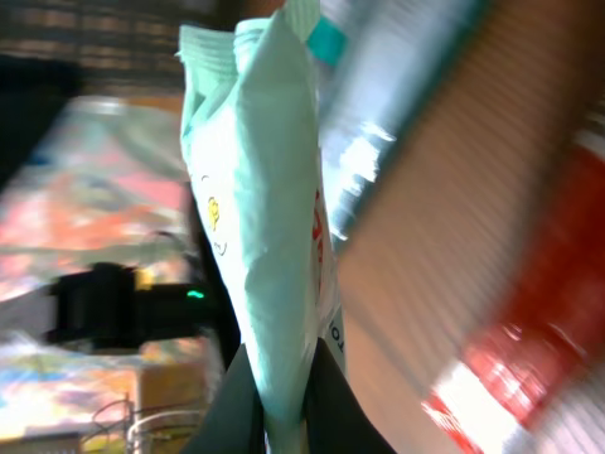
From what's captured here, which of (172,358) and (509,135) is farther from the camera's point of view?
(172,358)

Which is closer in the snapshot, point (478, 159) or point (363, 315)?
point (478, 159)

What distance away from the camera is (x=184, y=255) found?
20.00 inches

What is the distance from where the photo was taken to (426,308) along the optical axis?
18.2cm

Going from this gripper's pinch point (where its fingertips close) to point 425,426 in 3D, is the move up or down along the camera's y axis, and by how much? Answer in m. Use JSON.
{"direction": "down", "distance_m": 0.053}

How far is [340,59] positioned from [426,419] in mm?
182

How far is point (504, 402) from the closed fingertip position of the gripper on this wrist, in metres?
0.090

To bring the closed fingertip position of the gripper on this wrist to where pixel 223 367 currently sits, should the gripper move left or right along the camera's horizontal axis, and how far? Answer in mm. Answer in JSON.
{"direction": "left", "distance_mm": 69}

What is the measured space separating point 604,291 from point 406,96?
0.344 ft

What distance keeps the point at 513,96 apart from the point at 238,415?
0.138m

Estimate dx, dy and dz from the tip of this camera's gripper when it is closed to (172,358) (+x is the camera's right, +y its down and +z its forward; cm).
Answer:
(-13.5, 10.8, 33.8)

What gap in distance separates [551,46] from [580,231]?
0.061 m

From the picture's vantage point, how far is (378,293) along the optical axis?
0.697 ft

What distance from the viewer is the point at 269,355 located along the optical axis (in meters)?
0.071

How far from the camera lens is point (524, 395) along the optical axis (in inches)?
5.28

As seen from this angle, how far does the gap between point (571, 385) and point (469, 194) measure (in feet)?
0.234

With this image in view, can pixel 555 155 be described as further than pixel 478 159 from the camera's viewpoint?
No

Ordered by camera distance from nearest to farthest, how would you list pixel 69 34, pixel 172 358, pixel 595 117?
pixel 595 117 → pixel 69 34 → pixel 172 358

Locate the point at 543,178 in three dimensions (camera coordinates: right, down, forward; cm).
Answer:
(7.7, -1.6, 13.6)

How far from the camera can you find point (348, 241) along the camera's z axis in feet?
0.782

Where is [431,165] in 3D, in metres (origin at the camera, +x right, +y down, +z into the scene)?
(0.055, -0.026, 0.180)

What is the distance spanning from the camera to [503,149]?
149 mm

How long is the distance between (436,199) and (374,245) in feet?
0.159

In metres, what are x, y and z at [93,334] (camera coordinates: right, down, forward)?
(-0.201, 0.104, 0.380)

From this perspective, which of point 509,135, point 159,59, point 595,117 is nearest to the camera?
point 595,117

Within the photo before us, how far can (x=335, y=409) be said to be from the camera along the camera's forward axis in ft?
0.216

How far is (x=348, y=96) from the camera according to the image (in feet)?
0.698
